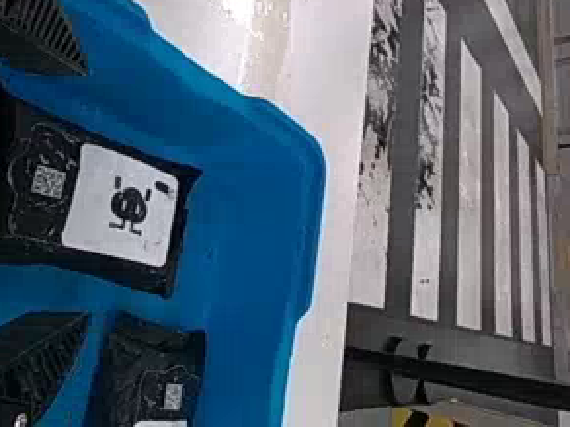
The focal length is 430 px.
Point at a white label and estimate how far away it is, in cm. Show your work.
Pixel: (120, 219)
Edge pixels: (112, 256), (134, 161)
Size in pixels = sqrt((134 - 112)**2 + (256 - 161)**2) = 98 px
Actual size ~ 5.2 cm
Distance = focal length * actual size / size in pixels = 430 * 5.2 / 98 = 22.8 cm
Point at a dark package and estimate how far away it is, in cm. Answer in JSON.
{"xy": [73, 201], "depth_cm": 20.3}
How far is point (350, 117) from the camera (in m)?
0.49
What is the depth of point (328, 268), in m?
0.43
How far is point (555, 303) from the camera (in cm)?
497.9
